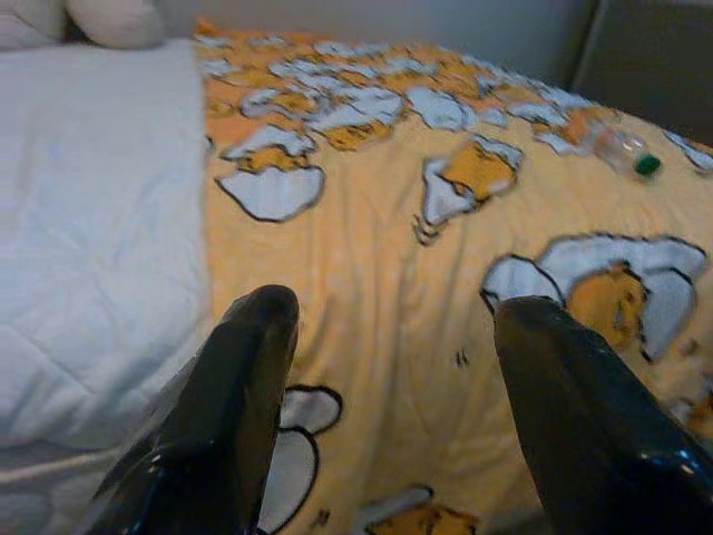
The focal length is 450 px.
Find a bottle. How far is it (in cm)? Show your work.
Pixel: (625, 151)
Endpoints: (587, 139), (659, 167)
Span in the image = √((659 − 587)² + (167 − 139)²) = 77 px
Physical span ≈ 11.7 cm
Depth = focal length × physical span / span in the image = 450 × 11.7 / 77 = 68.4 cm
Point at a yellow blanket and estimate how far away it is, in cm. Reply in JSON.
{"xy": [412, 184], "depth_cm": 55.5}
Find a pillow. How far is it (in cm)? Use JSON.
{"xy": [115, 22], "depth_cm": 110.7}
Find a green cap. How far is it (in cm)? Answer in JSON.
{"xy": [647, 164], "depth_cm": 62.6}
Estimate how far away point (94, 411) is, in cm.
34.5
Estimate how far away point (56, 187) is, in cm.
52.7
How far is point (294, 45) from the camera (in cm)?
127.9
